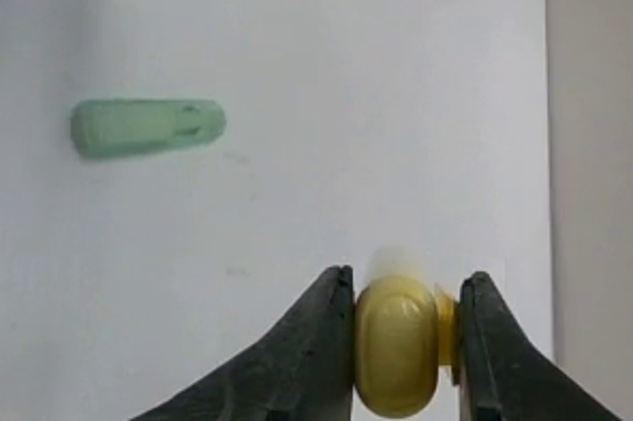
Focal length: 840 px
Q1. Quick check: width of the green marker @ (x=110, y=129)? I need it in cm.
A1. 2.6 cm

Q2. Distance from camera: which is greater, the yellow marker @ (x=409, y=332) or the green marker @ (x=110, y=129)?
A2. the green marker

